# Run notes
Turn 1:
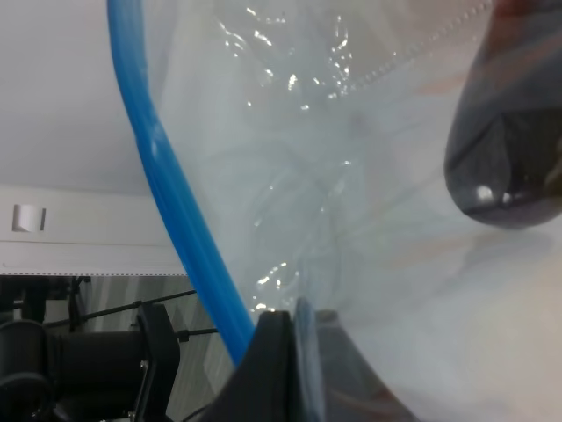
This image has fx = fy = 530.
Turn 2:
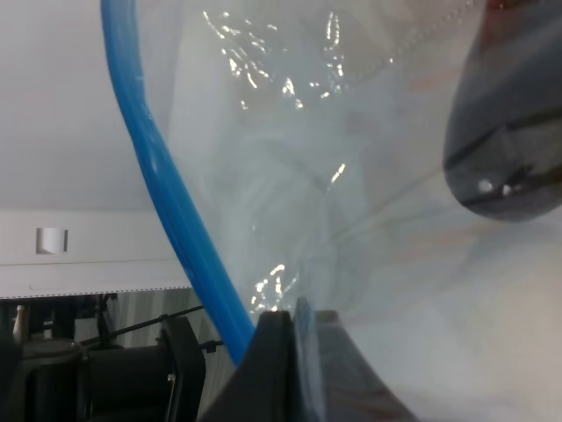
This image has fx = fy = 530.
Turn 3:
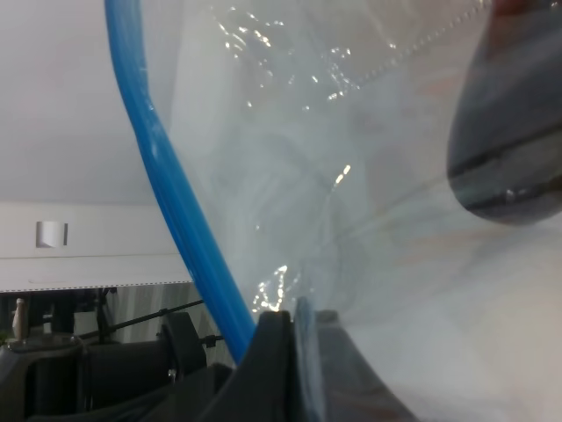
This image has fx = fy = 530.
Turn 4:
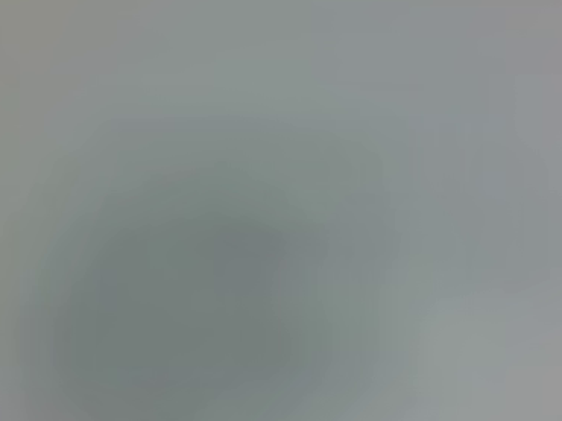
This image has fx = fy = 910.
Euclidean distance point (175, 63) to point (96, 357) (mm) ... 193
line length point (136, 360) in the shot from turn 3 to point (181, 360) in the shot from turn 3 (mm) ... 49
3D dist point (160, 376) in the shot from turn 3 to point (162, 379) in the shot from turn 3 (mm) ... 4
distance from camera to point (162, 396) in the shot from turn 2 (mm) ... 610
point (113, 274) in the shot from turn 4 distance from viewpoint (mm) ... 431
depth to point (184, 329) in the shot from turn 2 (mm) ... 654
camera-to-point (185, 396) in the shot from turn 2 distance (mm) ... 609
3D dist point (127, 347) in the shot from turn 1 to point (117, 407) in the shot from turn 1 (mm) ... 71
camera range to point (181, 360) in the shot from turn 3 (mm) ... 599
